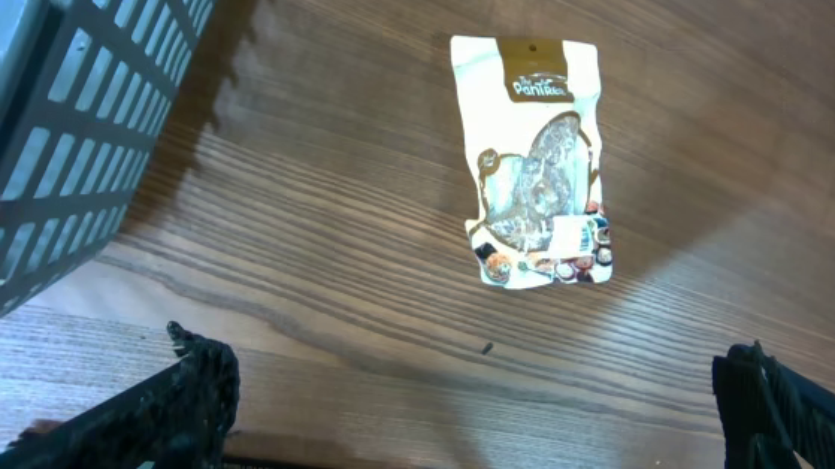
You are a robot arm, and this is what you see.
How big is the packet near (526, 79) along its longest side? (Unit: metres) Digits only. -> 0.223
